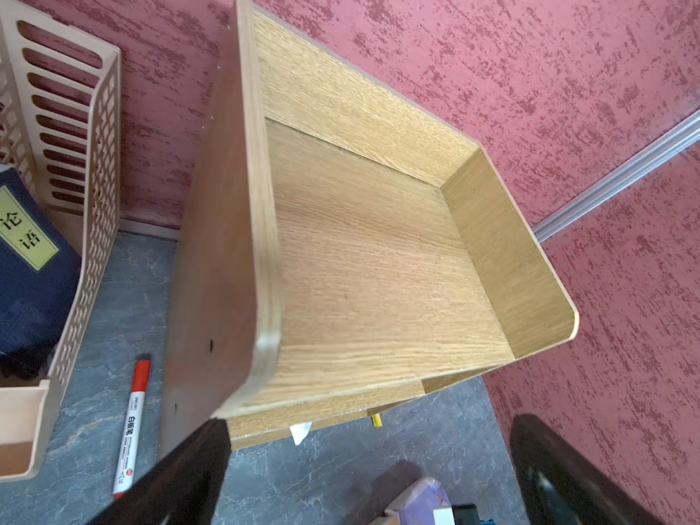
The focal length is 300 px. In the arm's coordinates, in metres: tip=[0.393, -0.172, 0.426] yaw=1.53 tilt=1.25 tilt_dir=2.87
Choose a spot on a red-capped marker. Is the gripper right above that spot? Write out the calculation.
Red-capped marker: pixel (131, 421)
Spot straight below the gripper: (268, 470)
Gap right in the image ~ -0.080 m
Gap up in the image ~ 0.073 m
Image right, in the arm's axes = (cos(yaw), sin(yaw)) = (cos(1.53), sin(1.53)) = (0.041, 0.999)
Image up, in the arm's axes = (-sin(yaw), cos(yaw)) = (-0.999, 0.041)
Move = gap right * image right + gap up * image up = -0.080 * (0.041, 0.999) + 0.073 * (-0.999, 0.041) = (-0.076, -0.077) m
New position = tip + move = (0.393, -0.172) + (-0.076, -0.077) = (0.317, -0.249) m
Distance to move = sqrt((-0.076)**2 + (-0.077)**2) = 0.108 m
Lined up (within 0.02 m)? 0.108 >= 0.02, so no
